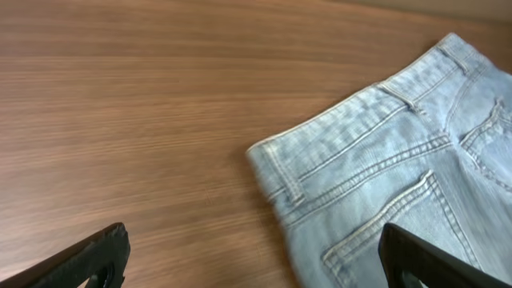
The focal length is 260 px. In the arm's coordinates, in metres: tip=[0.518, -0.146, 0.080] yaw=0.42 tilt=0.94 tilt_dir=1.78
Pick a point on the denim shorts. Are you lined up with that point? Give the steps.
Denim shorts: pixel (397, 159)
Spot straight below the gripper: (217, 251)
Gap right in the image ≈ 0.166 m
Gap up in the image ≈ 0.086 m
Image right, in the arm's axes = (cos(yaw), sin(yaw)) = (cos(0.42), sin(0.42)) = (0.913, 0.408)
Image up, in the arm's axes = (-sin(yaw), cos(yaw)) = (-0.408, 0.913)
Move = gap right · image right + gap up · image up = 0.166 · (0.913, 0.408) + 0.086 · (-0.408, 0.913) = (0.116, 0.146) m
New position = tip + move = (0.518, -0.146) + (0.116, 0.146) = (0.634, 0.000) m
Length of the move = √(0.116² + 0.146²) = 0.186 m
Lined up (within 0.02 m)? 0.186 ≥ 0.02, so no
